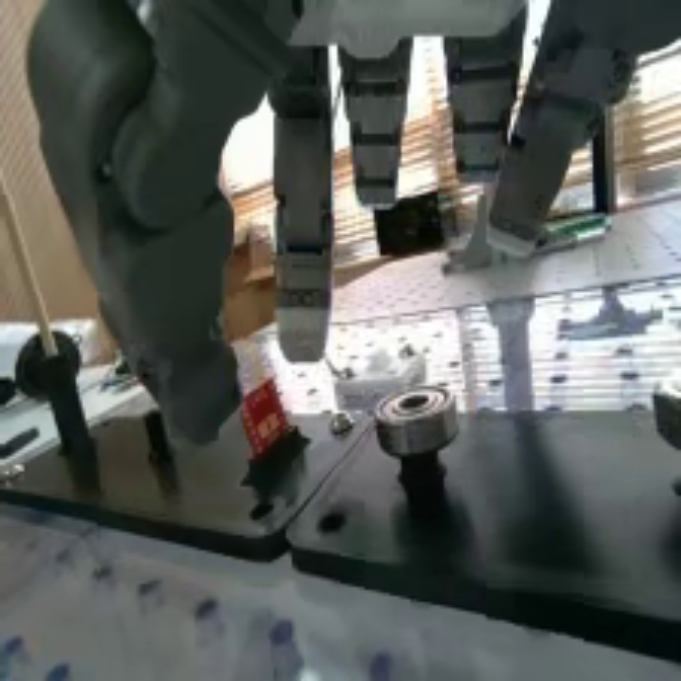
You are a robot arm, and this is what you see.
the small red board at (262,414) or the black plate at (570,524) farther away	the small red board
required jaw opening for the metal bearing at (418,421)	0.8 inches
